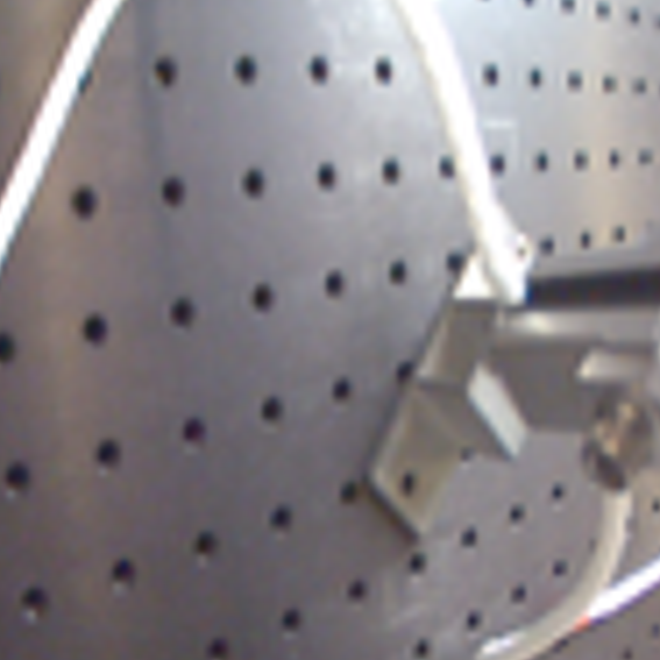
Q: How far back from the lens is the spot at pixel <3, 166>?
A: Roughly 17.4 centimeters
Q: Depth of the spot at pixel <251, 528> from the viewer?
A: Roughly 21.6 centimeters
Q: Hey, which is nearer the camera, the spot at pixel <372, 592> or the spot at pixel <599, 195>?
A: The spot at pixel <372, 592>
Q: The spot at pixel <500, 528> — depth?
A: Roughly 27.3 centimeters
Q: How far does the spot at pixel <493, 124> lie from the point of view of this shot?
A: Roughly 26.5 centimeters
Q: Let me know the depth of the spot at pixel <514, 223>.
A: Roughly 27.3 centimeters
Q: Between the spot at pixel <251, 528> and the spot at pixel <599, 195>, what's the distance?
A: Roughly 18.3 centimeters
